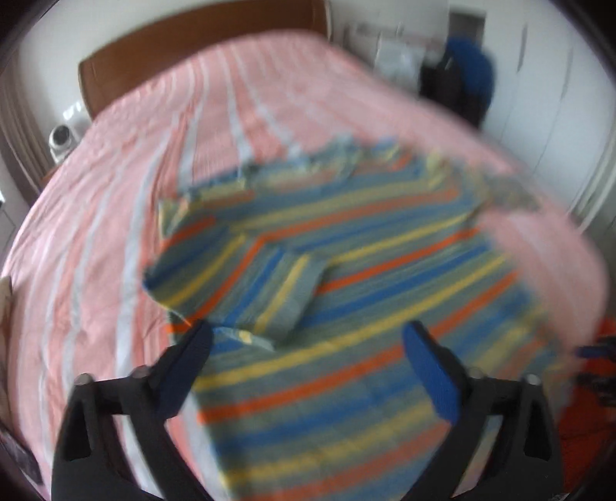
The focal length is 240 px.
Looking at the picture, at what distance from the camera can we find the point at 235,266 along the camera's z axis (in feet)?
0.693

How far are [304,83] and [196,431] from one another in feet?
2.708

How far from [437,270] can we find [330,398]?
14.2 cm

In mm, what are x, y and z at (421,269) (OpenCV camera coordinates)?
(103, 12, 195)

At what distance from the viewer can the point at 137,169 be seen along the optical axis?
35.2 cm

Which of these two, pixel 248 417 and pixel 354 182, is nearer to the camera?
pixel 248 417

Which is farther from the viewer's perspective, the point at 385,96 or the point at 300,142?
the point at 385,96

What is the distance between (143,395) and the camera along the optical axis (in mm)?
51

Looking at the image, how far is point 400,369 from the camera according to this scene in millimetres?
151

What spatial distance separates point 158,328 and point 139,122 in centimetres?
77.4

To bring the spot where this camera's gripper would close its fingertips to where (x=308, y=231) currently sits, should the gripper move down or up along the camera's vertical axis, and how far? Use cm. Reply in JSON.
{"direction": "up", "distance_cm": 5.9}

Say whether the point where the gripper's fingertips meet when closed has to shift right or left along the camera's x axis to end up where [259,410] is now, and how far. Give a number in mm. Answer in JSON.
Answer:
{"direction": "left", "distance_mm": 32}

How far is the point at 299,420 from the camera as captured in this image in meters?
0.136

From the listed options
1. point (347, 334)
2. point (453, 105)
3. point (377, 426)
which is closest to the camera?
point (377, 426)

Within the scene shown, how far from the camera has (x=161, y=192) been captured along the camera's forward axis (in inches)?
11.72

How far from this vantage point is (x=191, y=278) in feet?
0.659

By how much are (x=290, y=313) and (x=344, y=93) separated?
1.937 feet

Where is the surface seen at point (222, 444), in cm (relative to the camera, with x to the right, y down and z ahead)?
(-6.0, 13.5, 12.4)

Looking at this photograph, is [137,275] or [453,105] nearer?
[137,275]

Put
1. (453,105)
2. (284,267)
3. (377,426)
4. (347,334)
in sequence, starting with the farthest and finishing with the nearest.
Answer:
(453,105) → (284,267) → (347,334) → (377,426)

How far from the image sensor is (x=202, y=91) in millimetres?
680

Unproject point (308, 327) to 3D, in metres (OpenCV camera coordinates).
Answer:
(0.002, 0.054, 0.176)

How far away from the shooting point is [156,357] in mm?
164

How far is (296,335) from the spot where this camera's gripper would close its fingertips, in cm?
5.0

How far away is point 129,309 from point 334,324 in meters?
0.203

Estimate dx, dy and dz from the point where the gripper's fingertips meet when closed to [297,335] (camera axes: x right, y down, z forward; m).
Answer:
(-0.006, 0.025, 0.043)

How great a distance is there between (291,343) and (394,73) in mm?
1732
